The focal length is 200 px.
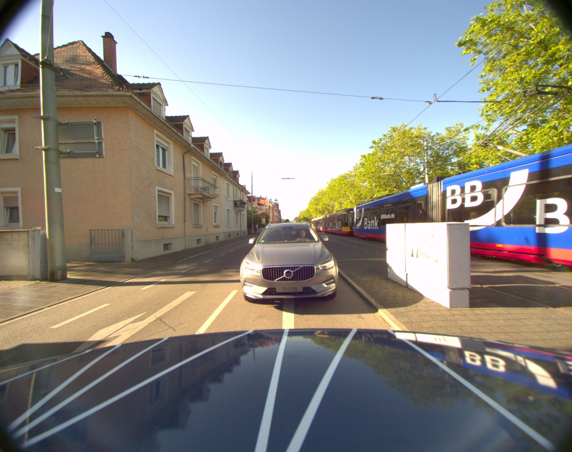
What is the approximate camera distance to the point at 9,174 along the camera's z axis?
30.2 ft

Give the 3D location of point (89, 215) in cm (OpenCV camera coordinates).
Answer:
(-912, -60, 924)

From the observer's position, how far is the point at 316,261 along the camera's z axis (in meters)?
3.79

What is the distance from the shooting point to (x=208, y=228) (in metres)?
18.0

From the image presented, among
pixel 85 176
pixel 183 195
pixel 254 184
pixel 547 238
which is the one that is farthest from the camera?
pixel 254 184

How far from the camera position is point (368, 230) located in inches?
656

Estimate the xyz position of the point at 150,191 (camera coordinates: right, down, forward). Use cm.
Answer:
(-723, -196, 1060)

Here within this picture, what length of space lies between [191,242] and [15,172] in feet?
28.2

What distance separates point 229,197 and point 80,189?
16.1m

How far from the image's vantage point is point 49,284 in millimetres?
5772

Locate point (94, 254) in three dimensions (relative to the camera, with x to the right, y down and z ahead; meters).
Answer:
(-8.76, 1.19, 9.14)

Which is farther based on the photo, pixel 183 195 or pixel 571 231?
pixel 183 195

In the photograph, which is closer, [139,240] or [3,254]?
[3,254]

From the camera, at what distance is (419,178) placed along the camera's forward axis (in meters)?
31.8

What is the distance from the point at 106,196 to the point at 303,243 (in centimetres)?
960

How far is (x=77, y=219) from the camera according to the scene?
9.22 metres

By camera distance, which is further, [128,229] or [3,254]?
[128,229]

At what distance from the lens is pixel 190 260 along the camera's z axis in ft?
34.7

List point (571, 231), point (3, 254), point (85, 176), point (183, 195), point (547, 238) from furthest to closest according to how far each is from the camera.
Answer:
point (183, 195)
point (85, 176)
point (3, 254)
point (547, 238)
point (571, 231)

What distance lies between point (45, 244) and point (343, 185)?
45.1m

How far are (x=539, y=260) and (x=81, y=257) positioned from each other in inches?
667

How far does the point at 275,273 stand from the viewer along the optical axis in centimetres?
342

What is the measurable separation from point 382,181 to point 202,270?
1223 inches
